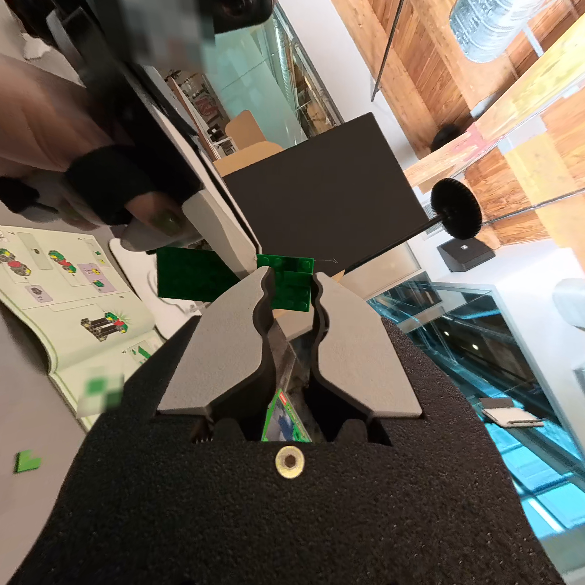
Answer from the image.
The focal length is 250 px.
(1) Is it the open pale-green instruction booklet @ <79, 300> or the big plate @ <189, 275> that's farther from the camera?
Solution: The open pale-green instruction booklet
(2) distance camera point <453, 349>
Answer in feet.
Solution: 15.9 ft
(3) Looking at this photo, what's the depth of point <546, 360> in feet?
Solution: 7.9 ft
